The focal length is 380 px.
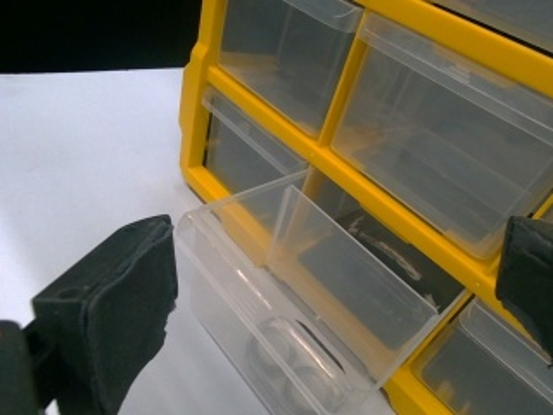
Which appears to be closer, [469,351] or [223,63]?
[469,351]

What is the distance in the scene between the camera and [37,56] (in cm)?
52.4

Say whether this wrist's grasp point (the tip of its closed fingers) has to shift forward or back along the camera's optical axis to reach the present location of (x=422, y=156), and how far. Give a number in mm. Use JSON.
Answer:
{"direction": "forward", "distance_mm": 81}

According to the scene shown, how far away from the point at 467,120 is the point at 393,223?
6.8 centimetres

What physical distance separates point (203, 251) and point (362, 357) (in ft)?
0.441

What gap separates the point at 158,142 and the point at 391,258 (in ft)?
0.941

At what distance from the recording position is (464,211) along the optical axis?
0.184 meters

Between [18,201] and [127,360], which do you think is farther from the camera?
[18,201]

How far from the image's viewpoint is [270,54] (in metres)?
0.251

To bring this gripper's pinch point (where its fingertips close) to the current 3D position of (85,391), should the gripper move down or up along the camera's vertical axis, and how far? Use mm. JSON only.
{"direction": "down", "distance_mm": 24}

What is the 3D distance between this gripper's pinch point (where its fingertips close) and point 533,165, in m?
0.105

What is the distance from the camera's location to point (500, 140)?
0.527 ft

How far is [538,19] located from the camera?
14.2 centimetres

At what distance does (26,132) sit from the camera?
37.1 cm

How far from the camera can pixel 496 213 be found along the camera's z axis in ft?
0.563

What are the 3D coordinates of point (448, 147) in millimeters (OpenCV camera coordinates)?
(85, -30, 180)

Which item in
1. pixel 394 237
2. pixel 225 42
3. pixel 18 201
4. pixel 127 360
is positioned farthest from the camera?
pixel 18 201

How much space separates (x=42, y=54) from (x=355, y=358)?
0.553 metres

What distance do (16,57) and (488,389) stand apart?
0.623 metres

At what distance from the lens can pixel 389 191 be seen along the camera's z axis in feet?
0.699

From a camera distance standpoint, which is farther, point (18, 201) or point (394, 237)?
point (18, 201)

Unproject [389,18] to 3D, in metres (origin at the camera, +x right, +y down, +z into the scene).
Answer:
(0.056, -0.093, 0.179)

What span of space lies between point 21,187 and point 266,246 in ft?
0.680

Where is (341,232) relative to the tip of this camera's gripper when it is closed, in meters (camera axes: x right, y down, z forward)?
(0.021, 0.008, 0.103)

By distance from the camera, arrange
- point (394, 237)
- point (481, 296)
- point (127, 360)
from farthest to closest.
1. point (394, 237)
2. point (481, 296)
3. point (127, 360)

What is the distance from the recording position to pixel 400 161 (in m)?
0.203

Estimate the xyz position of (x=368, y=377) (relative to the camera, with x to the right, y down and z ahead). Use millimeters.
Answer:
(63, 116, 250)
